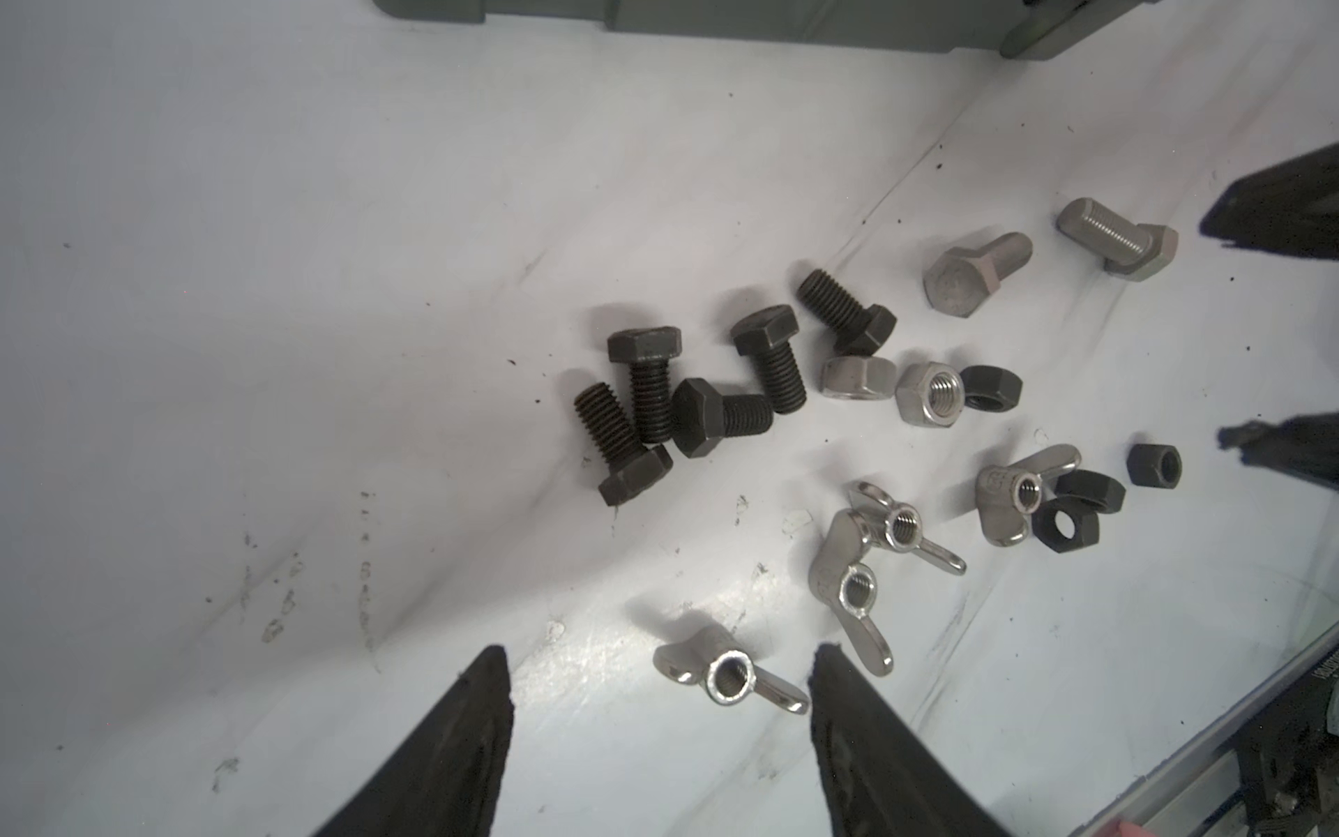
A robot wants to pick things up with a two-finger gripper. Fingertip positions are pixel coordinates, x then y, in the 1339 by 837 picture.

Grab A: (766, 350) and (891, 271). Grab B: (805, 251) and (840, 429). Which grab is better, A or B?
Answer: B

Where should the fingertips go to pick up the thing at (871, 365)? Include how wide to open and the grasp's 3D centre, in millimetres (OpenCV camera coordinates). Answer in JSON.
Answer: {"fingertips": [[819, 236], [858, 435]], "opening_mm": 73, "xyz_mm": [68, -25, 180]}

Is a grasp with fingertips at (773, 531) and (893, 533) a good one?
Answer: Yes

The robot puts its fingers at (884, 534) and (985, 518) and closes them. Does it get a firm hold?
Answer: No

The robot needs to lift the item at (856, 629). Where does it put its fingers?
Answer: [[792, 582], [879, 574]]

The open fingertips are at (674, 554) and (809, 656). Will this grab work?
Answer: No

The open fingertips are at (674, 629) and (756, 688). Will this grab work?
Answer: No

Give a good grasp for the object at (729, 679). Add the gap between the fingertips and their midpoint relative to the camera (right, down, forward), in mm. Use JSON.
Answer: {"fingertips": [[710, 722], [723, 599]], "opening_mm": 39, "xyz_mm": [19, 81, 161]}

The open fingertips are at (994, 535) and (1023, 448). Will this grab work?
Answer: No

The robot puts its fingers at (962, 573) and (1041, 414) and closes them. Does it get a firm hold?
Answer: Yes

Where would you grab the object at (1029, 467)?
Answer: [[971, 573], [1033, 412]]

